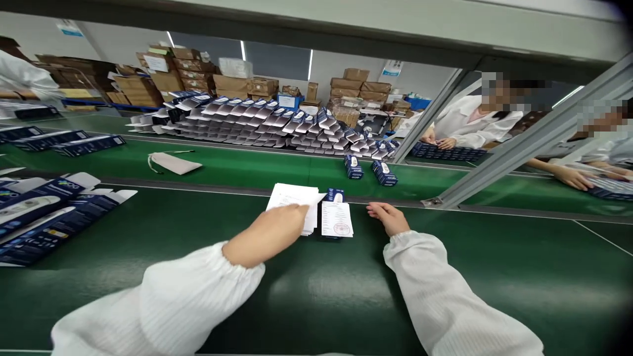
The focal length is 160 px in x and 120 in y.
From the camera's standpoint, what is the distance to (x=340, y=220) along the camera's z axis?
0.356 metres

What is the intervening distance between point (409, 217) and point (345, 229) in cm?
32.0

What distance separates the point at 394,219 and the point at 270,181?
1.311ft

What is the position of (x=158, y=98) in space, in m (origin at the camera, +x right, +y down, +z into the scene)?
(-3.096, -2.151, 3.127)

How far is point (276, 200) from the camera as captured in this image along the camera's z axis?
344mm

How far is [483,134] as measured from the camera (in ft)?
2.964

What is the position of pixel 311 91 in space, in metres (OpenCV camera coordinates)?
(-0.026, -2.338, 3.137)

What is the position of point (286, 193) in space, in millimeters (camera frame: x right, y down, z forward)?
(-62, 45, 367)

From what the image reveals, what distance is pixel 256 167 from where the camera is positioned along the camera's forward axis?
0.600 meters

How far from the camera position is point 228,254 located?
17.4 centimetres

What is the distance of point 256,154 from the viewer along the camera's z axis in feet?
2.190

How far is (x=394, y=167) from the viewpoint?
2.553 ft

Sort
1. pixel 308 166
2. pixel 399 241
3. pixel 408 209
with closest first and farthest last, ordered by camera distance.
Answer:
pixel 399 241
pixel 408 209
pixel 308 166

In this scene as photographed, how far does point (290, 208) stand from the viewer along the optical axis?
0.243 meters

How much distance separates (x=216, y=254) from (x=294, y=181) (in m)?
0.404

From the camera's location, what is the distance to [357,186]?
57.0 centimetres

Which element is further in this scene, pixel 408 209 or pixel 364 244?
pixel 408 209

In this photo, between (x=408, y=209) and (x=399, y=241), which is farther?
(x=408, y=209)

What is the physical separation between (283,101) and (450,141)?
3.001 metres

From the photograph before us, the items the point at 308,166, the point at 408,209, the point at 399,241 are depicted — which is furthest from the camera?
the point at 308,166

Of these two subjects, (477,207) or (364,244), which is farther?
(477,207)

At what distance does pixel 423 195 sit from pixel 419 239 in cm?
32.6

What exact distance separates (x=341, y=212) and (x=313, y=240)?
11.2 centimetres
